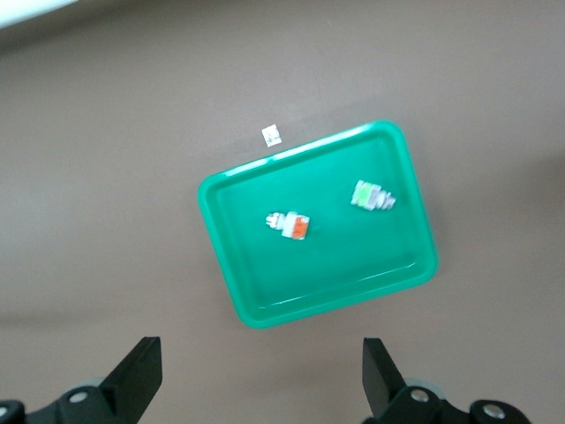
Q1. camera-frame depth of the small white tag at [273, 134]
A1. 554mm.

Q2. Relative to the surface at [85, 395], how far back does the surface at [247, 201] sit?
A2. 463mm.

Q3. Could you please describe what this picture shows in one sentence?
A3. A view from above shows a green rectangular tray on a plain greyish surface, holding two small white objects, one with an orange patch and one with a green patch, with a small white tag just outside the tray and two black gripper fingers at the bottom edge.

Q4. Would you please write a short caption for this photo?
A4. Two small white pieces with coloured patches rest in a green tray beneath a robot gripper.

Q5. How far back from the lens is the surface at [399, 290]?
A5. 550mm.

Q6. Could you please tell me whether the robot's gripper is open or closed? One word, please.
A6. Open

